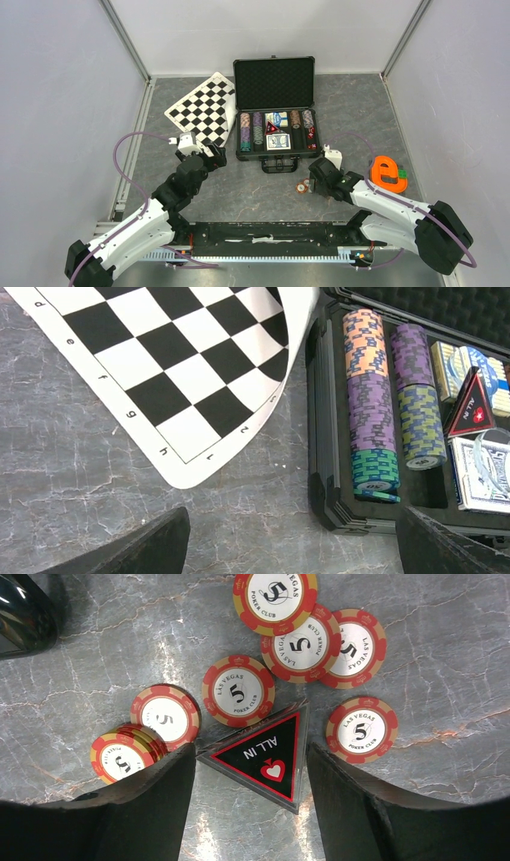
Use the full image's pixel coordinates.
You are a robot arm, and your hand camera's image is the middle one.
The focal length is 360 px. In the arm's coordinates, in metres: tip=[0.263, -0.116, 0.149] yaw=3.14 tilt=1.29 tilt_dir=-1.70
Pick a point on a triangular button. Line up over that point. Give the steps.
Triangular button: at (471, 405)
Going straight down, the gripper lands at: (219, 562)
Offset right in the image ≈ 0.204 m
Offset up in the image ≈ 0.138 m
Image right, in the arm's axes = (cos(yaw), sin(yaw)) = (cos(3.14), sin(3.14)) = (-1.000, 0.002)
Image up, in the arm's axes = (-sin(yaw), cos(yaw)) = (-0.002, -1.000)
Move = offset right · image right + offset up · image up = 0.204 · (-1.000, 0.002) + 0.138 · (-0.002, -1.000) = (-0.204, -0.138) m
New position = tip + move = (0.263, -0.116) + (-0.204, -0.138) = (0.059, -0.254) m
Length of the move = √((-0.204)² + (-0.138)²) = 0.246 m
Already lined up (within 0.02 m)? 0.246 ≥ 0.02, so no
